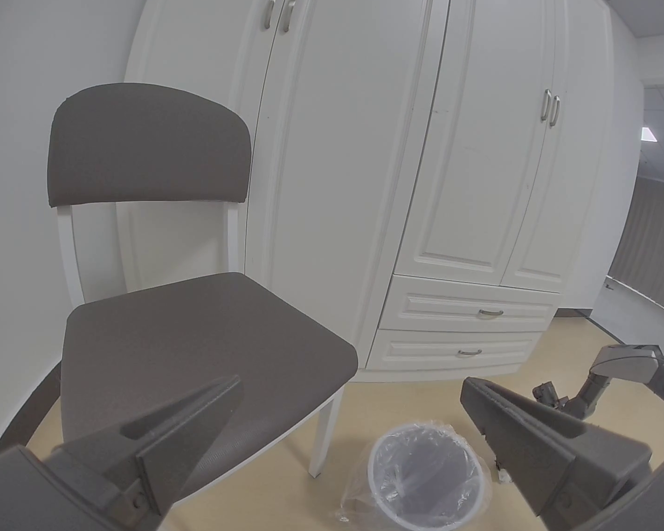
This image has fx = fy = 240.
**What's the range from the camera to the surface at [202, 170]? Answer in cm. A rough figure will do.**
42 cm.

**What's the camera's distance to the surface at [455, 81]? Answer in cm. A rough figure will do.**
47 cm.

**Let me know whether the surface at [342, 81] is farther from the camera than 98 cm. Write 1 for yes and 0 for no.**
0

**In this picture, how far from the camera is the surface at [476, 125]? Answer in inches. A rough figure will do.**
20 in.

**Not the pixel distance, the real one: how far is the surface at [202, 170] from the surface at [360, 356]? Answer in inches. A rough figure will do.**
27 in.

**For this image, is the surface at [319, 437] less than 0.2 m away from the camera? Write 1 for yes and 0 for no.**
0

